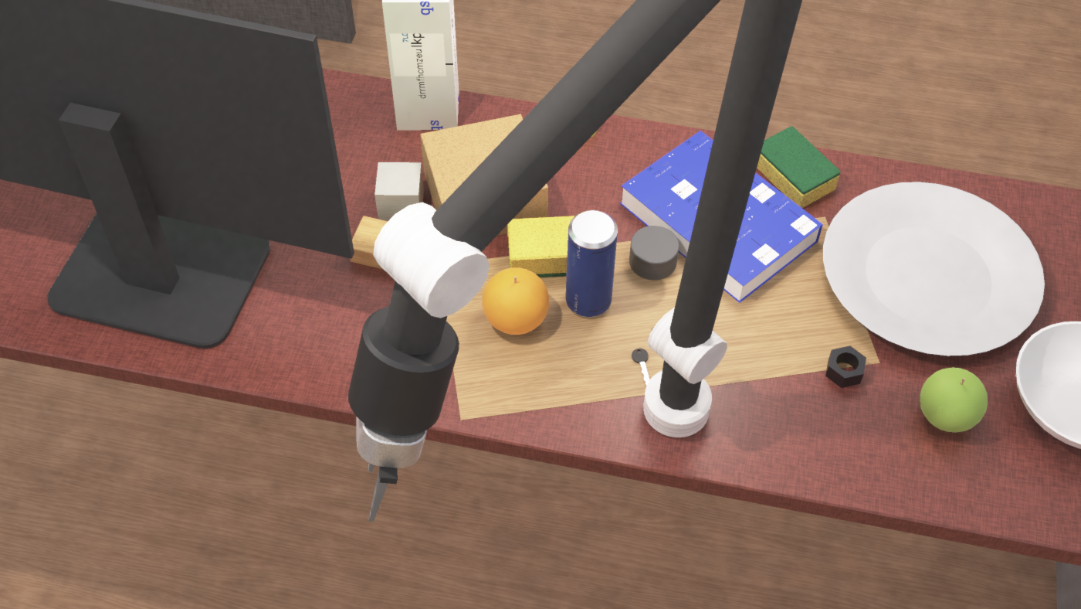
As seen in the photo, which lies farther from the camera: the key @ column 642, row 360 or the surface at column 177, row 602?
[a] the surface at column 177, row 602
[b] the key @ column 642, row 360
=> a
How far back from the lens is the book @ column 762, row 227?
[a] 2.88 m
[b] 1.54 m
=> b
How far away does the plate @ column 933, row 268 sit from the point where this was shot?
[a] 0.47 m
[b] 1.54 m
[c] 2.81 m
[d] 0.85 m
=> b
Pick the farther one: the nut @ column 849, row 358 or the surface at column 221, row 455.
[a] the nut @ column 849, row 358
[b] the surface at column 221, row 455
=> b
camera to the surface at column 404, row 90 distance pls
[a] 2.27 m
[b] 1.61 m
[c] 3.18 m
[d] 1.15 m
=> b
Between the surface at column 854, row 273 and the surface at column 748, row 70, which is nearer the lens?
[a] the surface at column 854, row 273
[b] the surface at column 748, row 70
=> b
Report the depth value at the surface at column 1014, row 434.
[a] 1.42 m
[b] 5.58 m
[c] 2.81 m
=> a
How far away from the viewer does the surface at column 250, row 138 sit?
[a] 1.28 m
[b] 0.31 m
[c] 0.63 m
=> a
